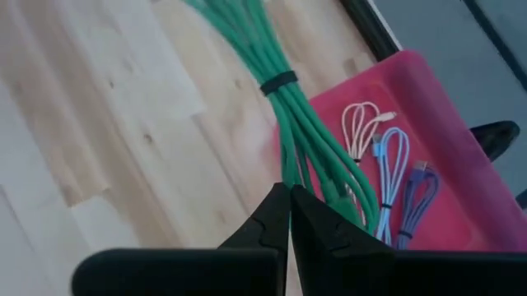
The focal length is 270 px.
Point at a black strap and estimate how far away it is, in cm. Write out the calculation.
Position in the image: (286, 77)
Endpoints: (261, 90), (295, 74)
Size in pixels = √((295 - 261)² + (90 - 74)²) = 38 px
True size ≈ 1.6 cm
Depth = focal length · true size / size in pixels = 270 · 1.6 / 38 = 11.4 cm
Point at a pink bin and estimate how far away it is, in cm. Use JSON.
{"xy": [474, 221], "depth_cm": 33.1}
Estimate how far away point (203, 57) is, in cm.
32.5
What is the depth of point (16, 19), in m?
0.30
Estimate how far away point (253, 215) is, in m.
0.08
